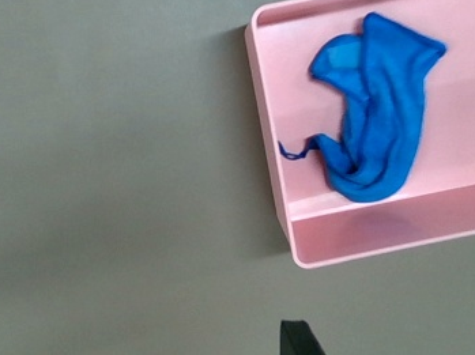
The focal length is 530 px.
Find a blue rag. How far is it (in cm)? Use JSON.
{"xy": [379, 67], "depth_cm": 52.7}
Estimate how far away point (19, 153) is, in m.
0.56
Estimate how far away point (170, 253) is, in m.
0.58
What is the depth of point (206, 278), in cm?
58.8
